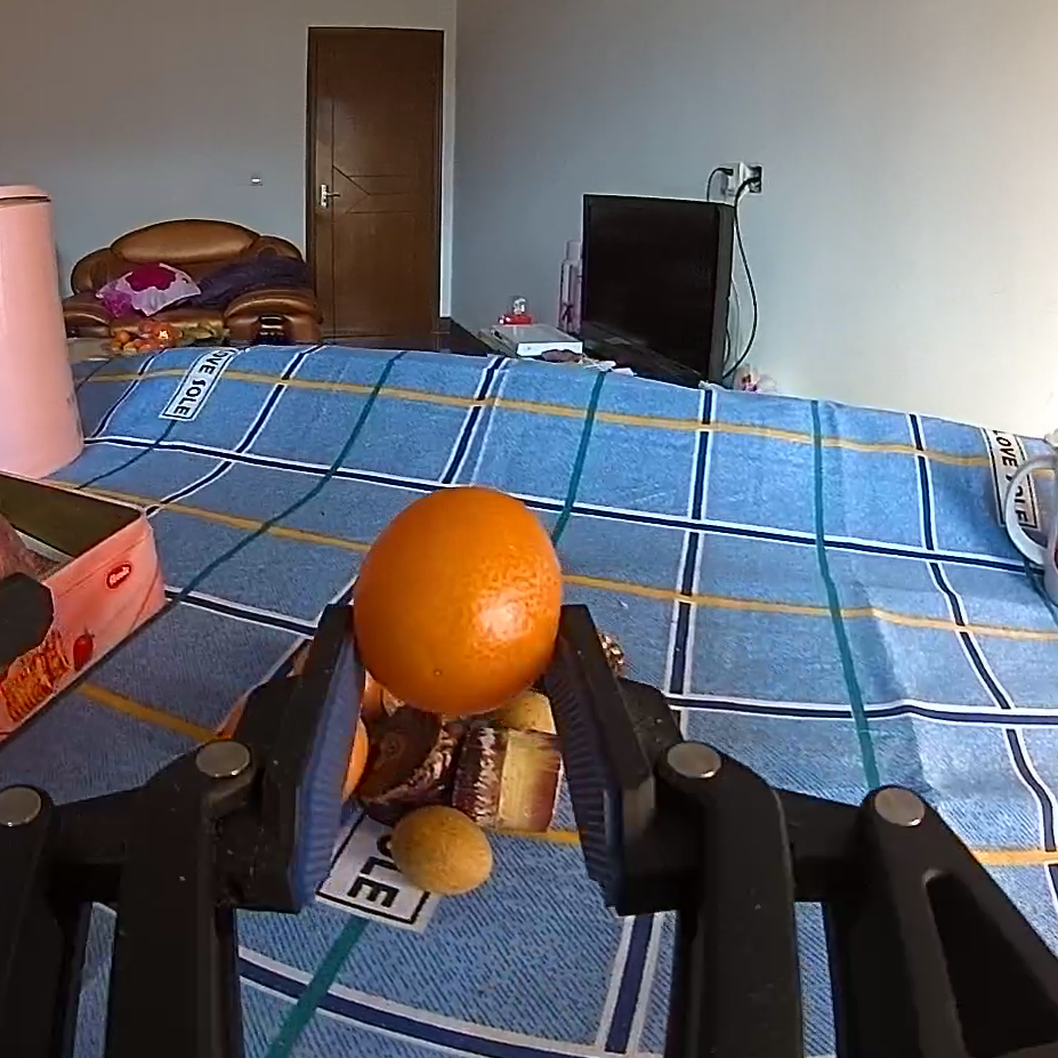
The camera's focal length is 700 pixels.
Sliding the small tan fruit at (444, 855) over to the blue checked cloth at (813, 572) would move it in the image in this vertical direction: up.
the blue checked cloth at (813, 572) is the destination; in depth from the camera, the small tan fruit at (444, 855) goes farther
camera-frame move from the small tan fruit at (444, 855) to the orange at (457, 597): 0.003 metres right, 0.091 metres up and 0.067 metres back
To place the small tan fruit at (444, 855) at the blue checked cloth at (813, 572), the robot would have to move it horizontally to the right in the image.
